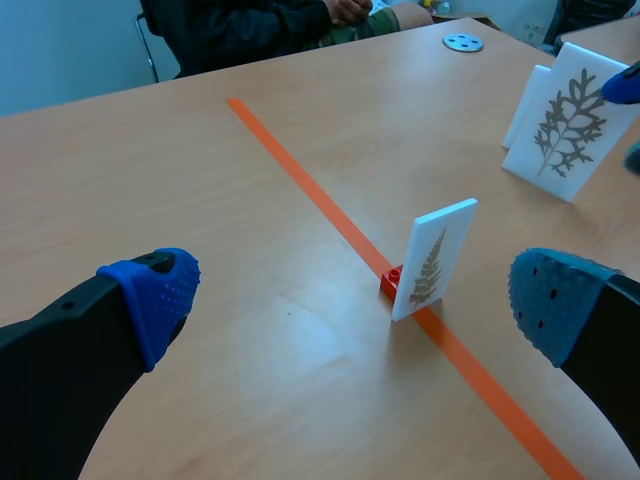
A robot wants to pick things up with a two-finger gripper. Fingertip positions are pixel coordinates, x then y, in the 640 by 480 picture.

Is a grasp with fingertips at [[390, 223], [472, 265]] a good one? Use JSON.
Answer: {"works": true}

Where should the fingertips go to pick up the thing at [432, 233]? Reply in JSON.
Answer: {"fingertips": [[416, 215], [468, 265]]}

